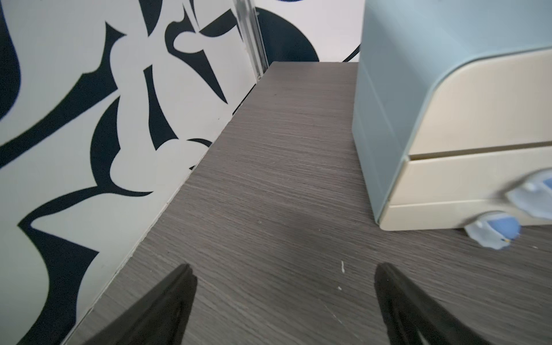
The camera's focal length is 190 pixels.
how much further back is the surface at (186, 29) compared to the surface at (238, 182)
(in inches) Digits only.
2.3
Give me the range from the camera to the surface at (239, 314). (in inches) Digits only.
7.0
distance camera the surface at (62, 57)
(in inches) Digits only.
8.2
